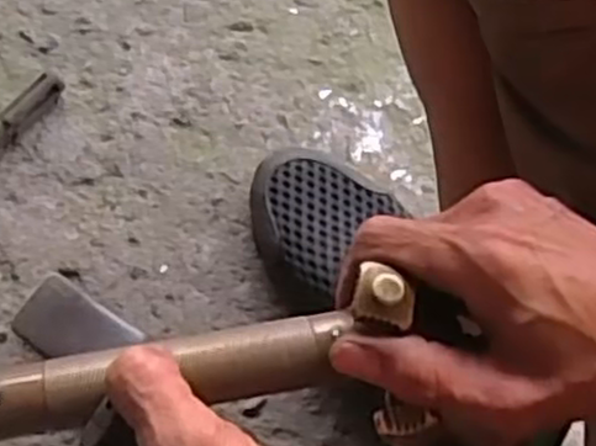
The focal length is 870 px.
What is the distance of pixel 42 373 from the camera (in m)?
0.341

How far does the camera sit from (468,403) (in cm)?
33.1

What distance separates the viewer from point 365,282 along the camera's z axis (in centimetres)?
34.2

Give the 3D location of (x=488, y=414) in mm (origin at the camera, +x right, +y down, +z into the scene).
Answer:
(66, 66, 331)

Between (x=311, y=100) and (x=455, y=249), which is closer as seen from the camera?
(x=455, y=249)

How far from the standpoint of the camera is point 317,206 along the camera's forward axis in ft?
2.037

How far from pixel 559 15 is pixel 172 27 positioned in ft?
1.333

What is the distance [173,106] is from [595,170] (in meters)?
0.376

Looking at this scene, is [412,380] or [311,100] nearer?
[412,380]

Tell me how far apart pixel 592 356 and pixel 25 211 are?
432 mm

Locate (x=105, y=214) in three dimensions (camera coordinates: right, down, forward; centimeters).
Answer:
(-14.3, -0.6, 64.1)

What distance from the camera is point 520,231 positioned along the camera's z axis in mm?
334

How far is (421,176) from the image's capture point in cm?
68.9

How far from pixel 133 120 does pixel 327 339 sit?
0.364m

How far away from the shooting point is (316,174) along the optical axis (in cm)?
62.8

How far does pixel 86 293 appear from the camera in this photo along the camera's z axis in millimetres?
612

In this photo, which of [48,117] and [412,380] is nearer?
[412,380]

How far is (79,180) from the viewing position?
645mm

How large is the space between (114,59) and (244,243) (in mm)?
183

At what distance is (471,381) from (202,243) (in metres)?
0.342

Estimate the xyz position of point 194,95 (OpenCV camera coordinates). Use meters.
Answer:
(-0.082, -0.101, 0.681)
